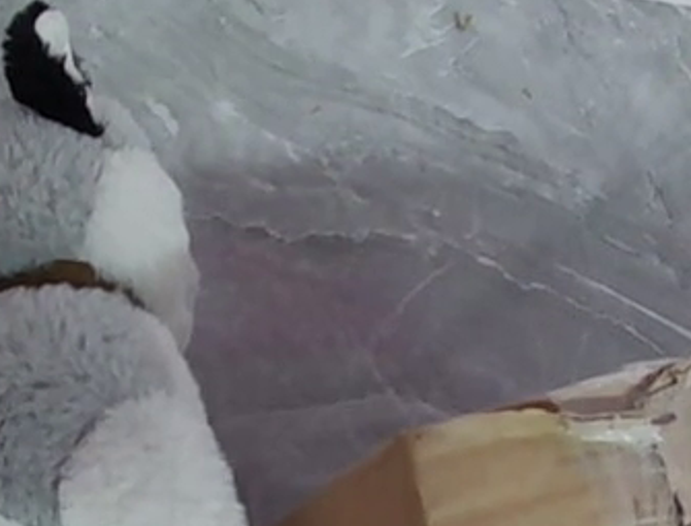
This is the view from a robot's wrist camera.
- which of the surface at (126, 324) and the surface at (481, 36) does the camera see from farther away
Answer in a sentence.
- Of the pair the surface at (126, 324) and the surface at (481, 36), the one farther out is the surface at (481, 36).
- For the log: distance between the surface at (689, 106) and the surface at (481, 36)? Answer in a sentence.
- The Euclidean distance from the surface at (689, 106) to the surface at (481, 36) measures 165mm.
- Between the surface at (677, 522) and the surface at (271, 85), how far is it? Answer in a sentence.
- The vector from the surface at (271, 85) to the surface at (677, 522) has a length of 301mm.
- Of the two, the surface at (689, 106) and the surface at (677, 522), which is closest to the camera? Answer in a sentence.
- Between the surface at (689, 106) and the surface at (677, 522), the one that comes first in depth is the surface at (677, 522).
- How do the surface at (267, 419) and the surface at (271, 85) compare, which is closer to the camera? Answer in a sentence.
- Of the surface at (267, 419) and the surface at (271, 85), the camera is closer to the surface at (267, 419).
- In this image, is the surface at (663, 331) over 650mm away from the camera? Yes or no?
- No.
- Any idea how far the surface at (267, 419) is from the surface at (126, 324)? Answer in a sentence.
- The estimated distance from the surface at (126, 324) to the surface at (267, 419) is 123mm.
